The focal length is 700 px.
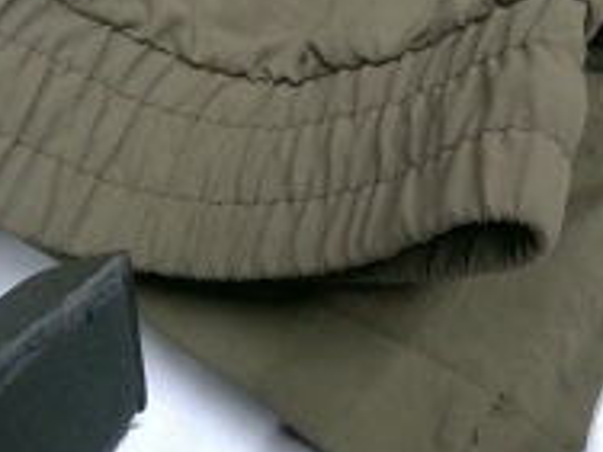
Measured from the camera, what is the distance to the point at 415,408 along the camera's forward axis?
0.432 ft

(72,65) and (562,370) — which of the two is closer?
(562,370)

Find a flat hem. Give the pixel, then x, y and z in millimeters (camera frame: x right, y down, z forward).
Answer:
[457,437], at (30, 41, 130)

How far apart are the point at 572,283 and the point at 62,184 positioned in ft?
0.35

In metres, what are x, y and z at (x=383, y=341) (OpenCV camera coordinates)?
(0.016, 0.023, 0.136)

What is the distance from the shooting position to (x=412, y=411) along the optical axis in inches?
5.18

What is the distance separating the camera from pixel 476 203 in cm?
10.9

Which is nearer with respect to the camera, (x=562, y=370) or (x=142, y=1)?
(x=562, y=370)

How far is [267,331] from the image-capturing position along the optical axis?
14.1 centimetres

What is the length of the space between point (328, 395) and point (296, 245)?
30 mm

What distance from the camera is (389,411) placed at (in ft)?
0.43

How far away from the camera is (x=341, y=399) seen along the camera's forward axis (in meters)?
0.13

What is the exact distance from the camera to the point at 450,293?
0.14 meters

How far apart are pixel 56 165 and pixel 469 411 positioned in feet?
0.31

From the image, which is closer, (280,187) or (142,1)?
(280,187)

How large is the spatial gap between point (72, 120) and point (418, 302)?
80 millimetres

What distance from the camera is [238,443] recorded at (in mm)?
132

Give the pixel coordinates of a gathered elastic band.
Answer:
(216, 149)

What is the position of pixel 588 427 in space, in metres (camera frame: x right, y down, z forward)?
(0.058, 0.041, 0.133)
